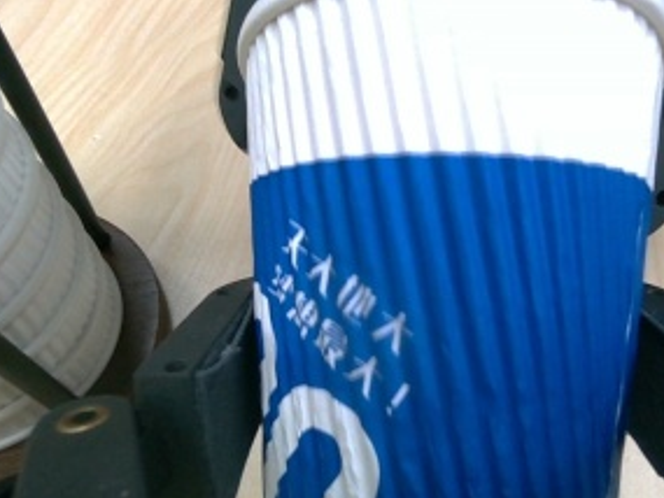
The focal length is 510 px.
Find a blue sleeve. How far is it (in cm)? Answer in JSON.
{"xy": [453, 347], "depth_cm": 5.8}
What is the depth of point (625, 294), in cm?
6.6
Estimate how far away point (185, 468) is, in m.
0.07
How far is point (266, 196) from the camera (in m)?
0.07
